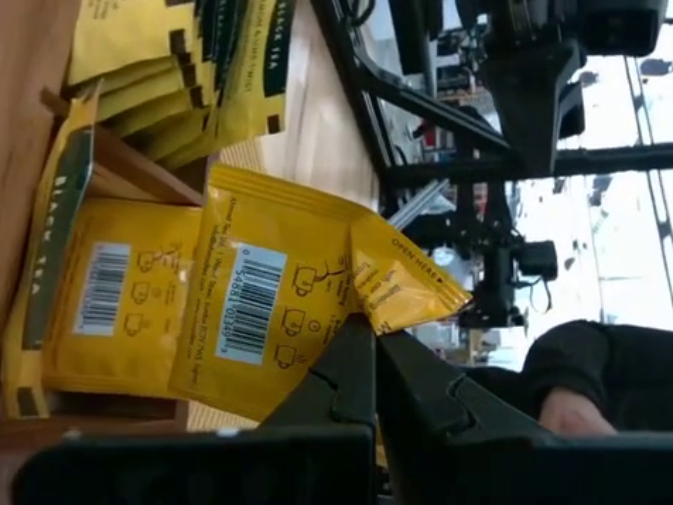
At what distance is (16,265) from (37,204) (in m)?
0.014

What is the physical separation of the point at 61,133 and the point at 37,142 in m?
0.012

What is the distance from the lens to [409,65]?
3.098 ft

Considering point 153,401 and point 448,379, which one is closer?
point 448,379

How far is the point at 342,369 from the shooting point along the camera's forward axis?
0.076 metres

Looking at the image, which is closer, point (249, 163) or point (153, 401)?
point (153, 401)

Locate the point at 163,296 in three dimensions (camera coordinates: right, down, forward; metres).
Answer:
(-0.057, 0.014, 0.150)

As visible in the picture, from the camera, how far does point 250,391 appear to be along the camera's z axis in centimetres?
10.5

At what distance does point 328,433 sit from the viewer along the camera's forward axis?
0.119ft

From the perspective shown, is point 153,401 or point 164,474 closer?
point 164,474

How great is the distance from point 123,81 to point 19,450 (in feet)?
0.288

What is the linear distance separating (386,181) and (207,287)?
63.5cm

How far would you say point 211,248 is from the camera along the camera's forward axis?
0.108 meters

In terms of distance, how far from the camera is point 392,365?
3.23 inches

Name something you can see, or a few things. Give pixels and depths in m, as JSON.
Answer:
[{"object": "yellow sachet", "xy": [283, 304], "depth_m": 0.105}]

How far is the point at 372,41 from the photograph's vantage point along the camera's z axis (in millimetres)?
691

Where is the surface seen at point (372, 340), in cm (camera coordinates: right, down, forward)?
(0.7, 1.7, 9.0)

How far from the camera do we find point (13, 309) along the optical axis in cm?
9.3
